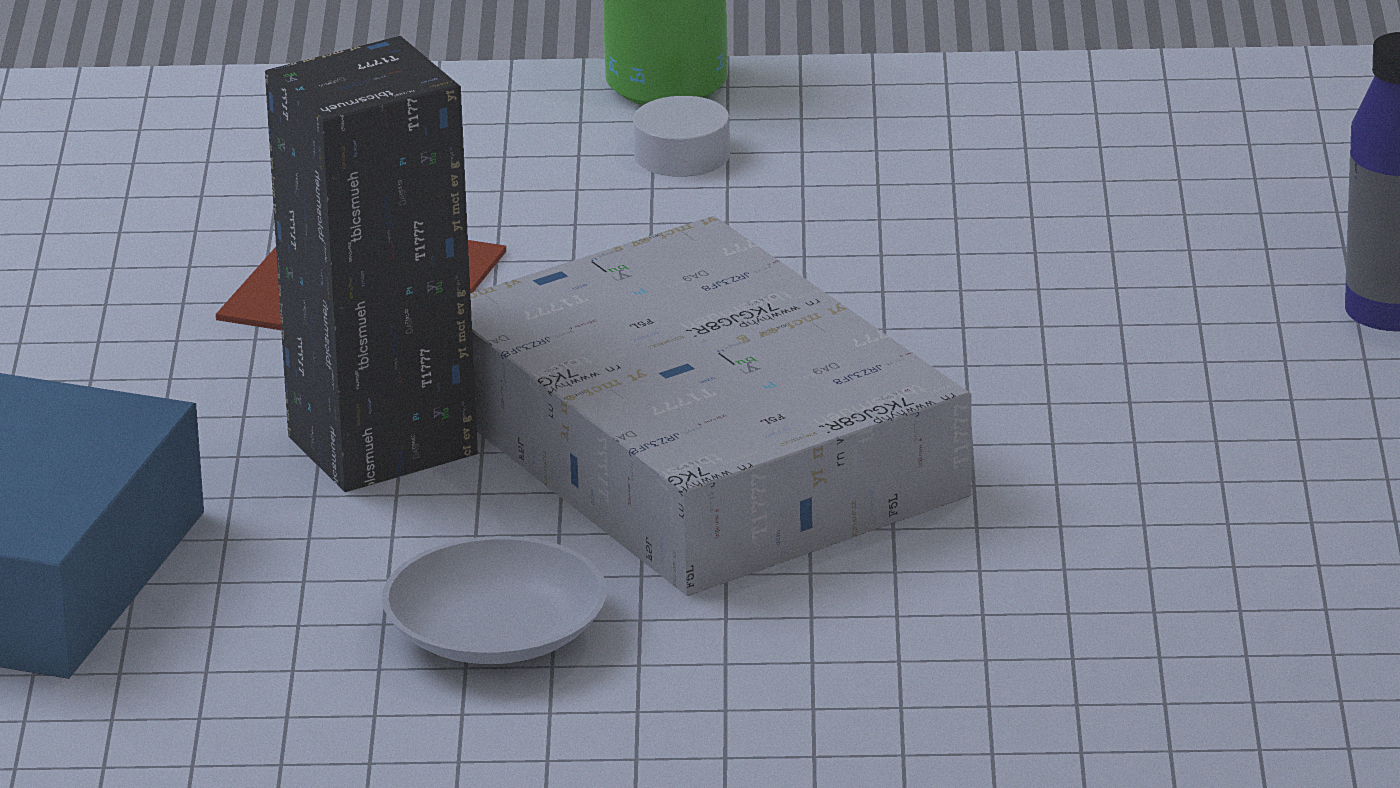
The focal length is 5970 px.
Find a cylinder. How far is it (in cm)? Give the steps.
Position in the image: (681, 136)
Endpoints: (634, 136), (729, 136)
Apparent size = 729 - 634 = 95 px
Physical size: about 4.8 cm
Distance = focal length * physical size / apparent size = 5970 * 4.8 / 95 = 301.6 cm
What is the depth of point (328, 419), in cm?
271.6
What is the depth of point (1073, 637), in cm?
259.9
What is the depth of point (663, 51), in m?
3.037
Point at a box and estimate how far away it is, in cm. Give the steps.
Position in the image: (372, 261)
Endpoints: (360, 46), (388, 479)
Apparent size = sqrt((388 - 360)^2 + (479 - 46)^2) = 434 px
Physical size: about 20.0 cm
Distance = focal length * physical size / apparent size = 5970 * 20.0 / 434 = 275.1 cm
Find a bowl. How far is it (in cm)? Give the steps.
Position in the image: (494, 598)
Endpoints: (382, 600), (604, 600)
Apparent size = 604 - 382 = 222 px
Physical size: about 9.7 cm
Distance = focal length * physical size / apparent size = 5970 * 9.7 / 222 = 260.9 cm
